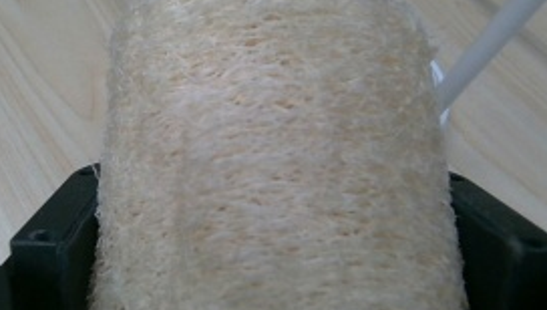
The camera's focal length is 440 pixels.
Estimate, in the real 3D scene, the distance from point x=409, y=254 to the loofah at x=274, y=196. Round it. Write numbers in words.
Two centimetres.
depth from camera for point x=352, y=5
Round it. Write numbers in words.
Seven centimetres.
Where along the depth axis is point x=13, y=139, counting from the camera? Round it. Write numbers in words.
Eighteen centimetres.
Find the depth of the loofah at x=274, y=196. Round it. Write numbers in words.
Six centimetres.
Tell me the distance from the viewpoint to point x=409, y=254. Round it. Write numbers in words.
Seven centimetres.
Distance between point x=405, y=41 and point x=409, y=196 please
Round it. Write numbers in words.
Three centimetres.
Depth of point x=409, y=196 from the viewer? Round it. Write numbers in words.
Seven centimetres.
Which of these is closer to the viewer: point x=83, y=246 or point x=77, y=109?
Point x=83, y=246.
